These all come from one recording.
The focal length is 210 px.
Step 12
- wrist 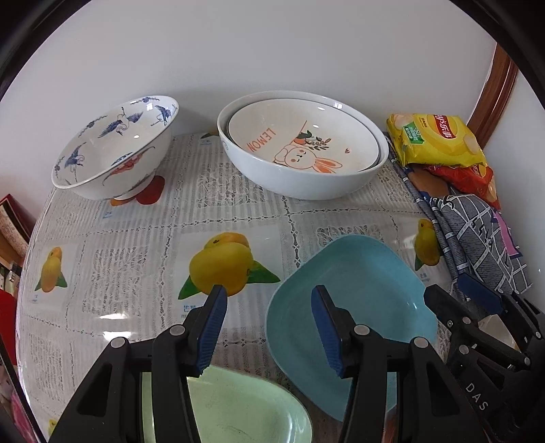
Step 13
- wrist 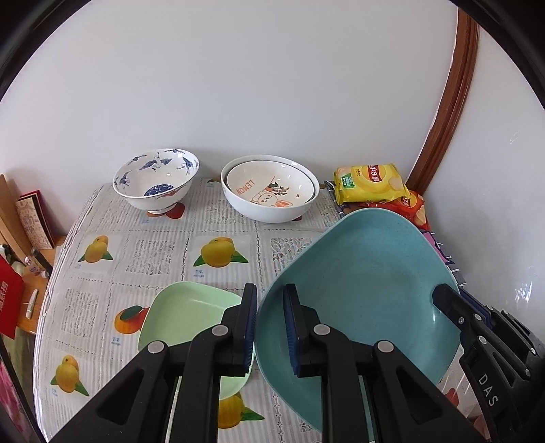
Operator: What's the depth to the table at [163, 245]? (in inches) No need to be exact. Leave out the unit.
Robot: 13
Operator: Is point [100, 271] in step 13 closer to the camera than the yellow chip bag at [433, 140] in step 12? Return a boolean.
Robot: False
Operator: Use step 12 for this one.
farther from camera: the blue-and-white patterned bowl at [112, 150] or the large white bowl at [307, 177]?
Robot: blue-and-white patterned bowl
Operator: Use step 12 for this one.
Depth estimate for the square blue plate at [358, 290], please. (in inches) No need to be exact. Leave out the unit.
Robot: 7
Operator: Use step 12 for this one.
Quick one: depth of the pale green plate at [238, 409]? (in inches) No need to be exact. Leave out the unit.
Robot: 5
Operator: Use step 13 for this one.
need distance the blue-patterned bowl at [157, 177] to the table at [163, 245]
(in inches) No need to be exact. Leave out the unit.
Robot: 7
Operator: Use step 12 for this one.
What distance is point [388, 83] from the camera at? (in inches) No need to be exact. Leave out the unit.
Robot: 10
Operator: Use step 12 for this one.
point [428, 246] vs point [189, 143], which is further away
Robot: point [189, 143]
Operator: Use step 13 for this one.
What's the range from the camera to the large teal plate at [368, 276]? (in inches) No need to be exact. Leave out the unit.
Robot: 5
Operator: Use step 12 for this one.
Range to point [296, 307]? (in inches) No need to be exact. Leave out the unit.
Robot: 6
